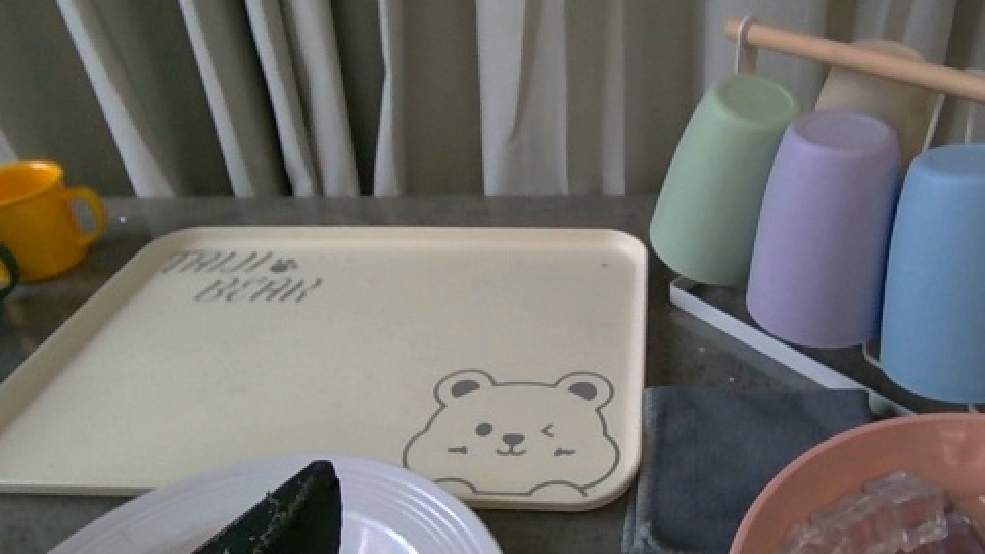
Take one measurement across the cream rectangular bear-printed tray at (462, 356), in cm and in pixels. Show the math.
True size ≈ 38.1 cm
Edges: (31, 356), (642, 370)
Size in pixels = √((642 − 31)² + (370 − 356)²) = 611 px
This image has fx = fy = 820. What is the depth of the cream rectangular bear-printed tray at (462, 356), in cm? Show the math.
Distance from the camera = focal length × true size ÷ size in pixels = 820 × 38.1 ÷ 611 = 51.1 cm
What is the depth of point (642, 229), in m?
0.640
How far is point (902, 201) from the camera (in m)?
0.369
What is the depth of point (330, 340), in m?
0.522
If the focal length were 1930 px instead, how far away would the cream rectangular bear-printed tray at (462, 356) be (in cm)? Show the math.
Distance from the camera = focal length × true size ÷ size in pixels = 1930 × 38.1 ÷ 611 = 120.3 cm
